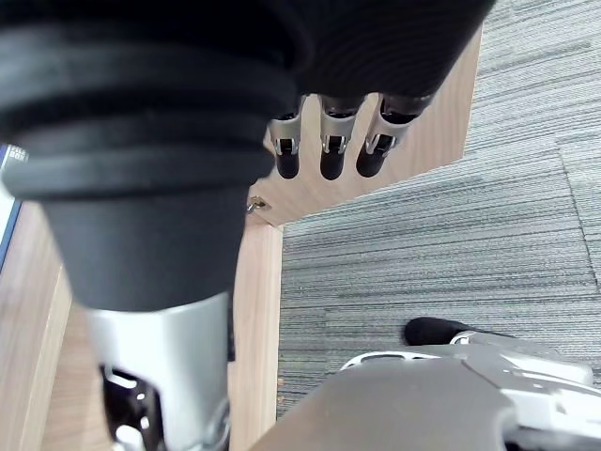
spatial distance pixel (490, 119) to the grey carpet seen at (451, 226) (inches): 10.0
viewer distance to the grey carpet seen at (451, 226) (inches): 22.5
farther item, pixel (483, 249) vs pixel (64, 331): pixel (483, 249)
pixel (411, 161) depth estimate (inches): 21.6
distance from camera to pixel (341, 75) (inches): 2.7
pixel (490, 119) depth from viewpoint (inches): 23.7
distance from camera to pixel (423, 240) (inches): 23.1
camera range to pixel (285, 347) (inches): 25.4
